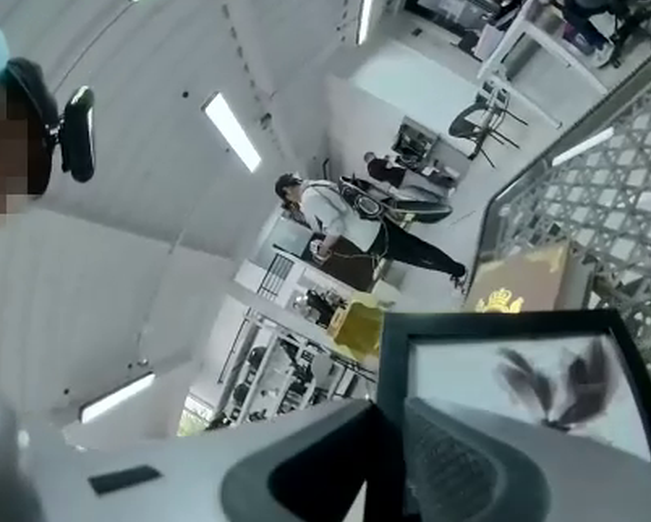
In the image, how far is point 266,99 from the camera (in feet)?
9.045

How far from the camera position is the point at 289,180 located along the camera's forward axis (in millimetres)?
1869

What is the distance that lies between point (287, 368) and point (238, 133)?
3198 millimetres

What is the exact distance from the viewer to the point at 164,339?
3.348 metres

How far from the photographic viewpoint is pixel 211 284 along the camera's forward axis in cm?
402.2

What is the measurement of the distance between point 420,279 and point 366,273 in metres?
2.922

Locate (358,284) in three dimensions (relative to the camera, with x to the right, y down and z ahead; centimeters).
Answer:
(78.8, 56.6, 582.7)

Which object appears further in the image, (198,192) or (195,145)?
(198,192)

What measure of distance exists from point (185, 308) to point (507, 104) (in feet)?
18.954

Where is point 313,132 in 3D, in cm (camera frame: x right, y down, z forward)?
(-31.3, -249.1, 455.6)

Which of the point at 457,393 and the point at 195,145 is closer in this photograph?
the point at 457,393

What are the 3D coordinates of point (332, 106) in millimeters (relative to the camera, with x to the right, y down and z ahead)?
(22, -2847, 4171)

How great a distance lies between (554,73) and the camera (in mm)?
1507

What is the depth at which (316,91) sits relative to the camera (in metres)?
3.742

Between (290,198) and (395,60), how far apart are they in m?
3.595

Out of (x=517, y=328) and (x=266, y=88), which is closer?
(x=517, y=328)

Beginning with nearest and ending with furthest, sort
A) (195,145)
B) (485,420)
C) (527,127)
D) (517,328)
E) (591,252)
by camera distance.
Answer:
(485,420)
(517,328)
(591,252)
(527,127)
(195,145)

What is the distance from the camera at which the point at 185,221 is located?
2.860 metres

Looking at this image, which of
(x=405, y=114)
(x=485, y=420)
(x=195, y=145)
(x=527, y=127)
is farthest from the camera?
(x=405, y=114)

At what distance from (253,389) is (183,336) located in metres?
1.453

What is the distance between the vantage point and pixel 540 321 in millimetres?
93

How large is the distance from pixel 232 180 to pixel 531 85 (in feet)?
13.609

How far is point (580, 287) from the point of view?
0.137m
